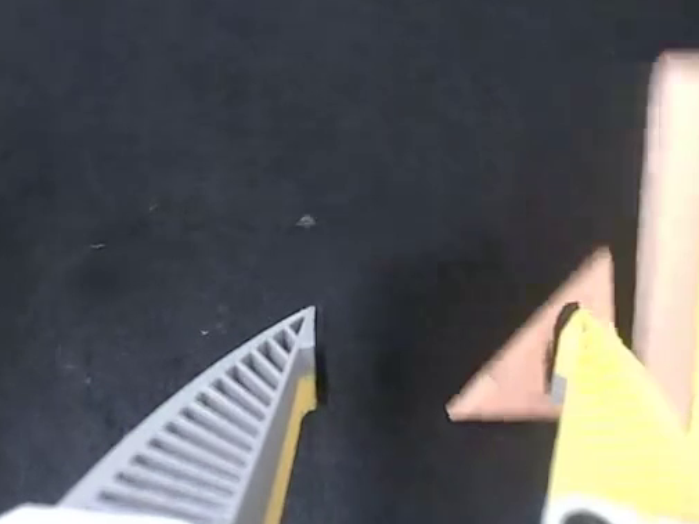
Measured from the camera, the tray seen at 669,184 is 5.5 inches away.
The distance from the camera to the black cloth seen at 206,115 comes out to 5.9 inches.
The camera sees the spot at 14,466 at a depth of 5.9 inches.
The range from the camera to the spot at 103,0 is 5.8 inches.
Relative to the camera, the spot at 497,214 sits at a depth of 5.7 inches.
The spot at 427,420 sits 5.7 inches from the camera.
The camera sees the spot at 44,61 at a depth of 5.9 inches.
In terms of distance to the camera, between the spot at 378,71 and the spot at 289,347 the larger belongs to the spot at 378,71.
